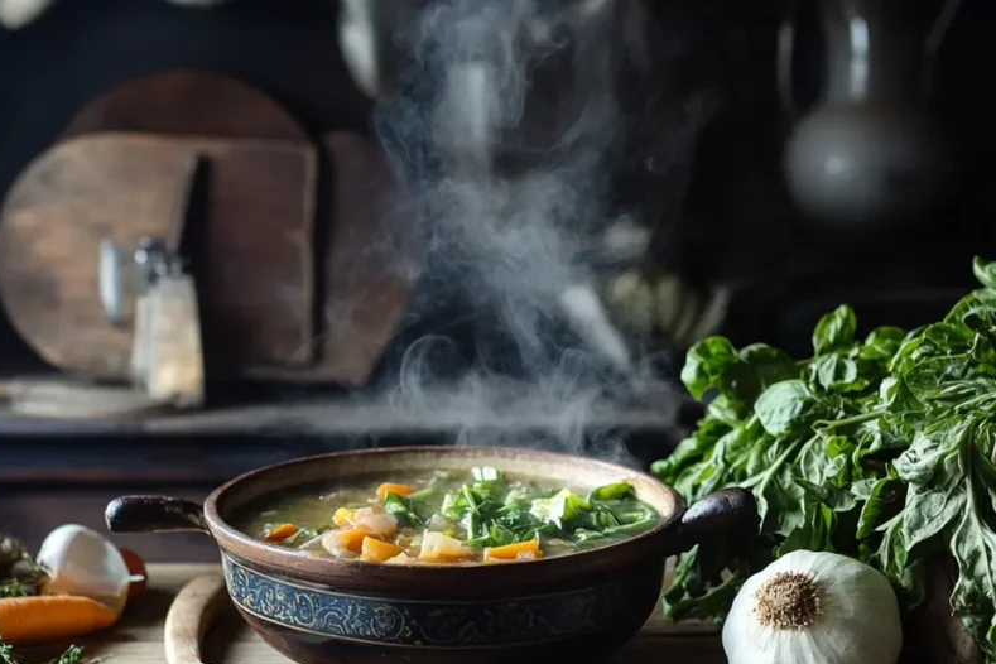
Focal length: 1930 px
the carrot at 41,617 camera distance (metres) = 1.012
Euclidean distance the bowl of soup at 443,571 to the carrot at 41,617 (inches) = 10.2
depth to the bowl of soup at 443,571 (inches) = 33.8
